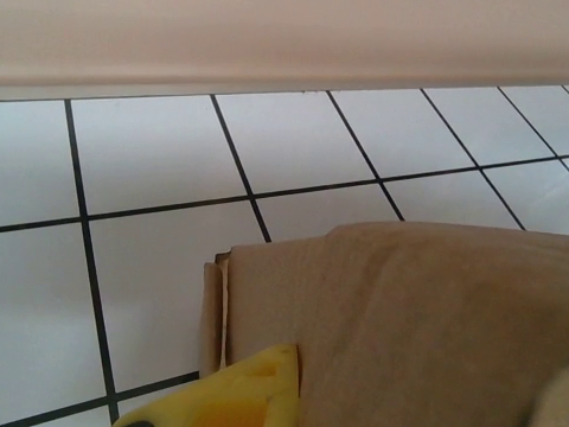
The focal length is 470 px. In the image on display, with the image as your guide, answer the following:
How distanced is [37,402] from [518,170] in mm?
380

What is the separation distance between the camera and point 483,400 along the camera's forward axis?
1.96 inches

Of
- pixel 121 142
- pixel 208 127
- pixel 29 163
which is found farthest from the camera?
pixel 208 127

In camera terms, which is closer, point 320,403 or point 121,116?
point 320,403

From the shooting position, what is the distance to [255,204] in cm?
29.9

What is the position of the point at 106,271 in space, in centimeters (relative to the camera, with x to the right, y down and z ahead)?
(-9.3, 3.0, 24.7)

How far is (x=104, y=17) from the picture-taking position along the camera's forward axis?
31.0cm

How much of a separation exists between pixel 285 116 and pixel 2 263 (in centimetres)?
21.1

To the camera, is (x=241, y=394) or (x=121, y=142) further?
(x=121, y=142)

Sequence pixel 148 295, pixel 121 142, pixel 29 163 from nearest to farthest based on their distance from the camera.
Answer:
pixel 148 295 < pixel 29 163 < pixel 121 142

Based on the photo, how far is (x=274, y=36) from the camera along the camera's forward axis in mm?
369

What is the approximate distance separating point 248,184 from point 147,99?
98 mm

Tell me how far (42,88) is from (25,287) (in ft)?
0.486

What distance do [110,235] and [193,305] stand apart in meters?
0.061

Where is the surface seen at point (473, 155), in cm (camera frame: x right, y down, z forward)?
(15.9, -4.8, 39.0)

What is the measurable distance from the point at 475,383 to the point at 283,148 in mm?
293

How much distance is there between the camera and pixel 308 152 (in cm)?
34.0

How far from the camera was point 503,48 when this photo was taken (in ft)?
1.553

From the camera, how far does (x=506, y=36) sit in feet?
1.513

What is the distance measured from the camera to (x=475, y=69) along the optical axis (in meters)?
0.484

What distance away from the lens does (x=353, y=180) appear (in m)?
0.335

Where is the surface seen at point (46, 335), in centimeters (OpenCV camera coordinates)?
(-11.1, 5.7, 22.1)

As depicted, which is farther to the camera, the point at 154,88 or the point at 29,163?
the point at 154,88
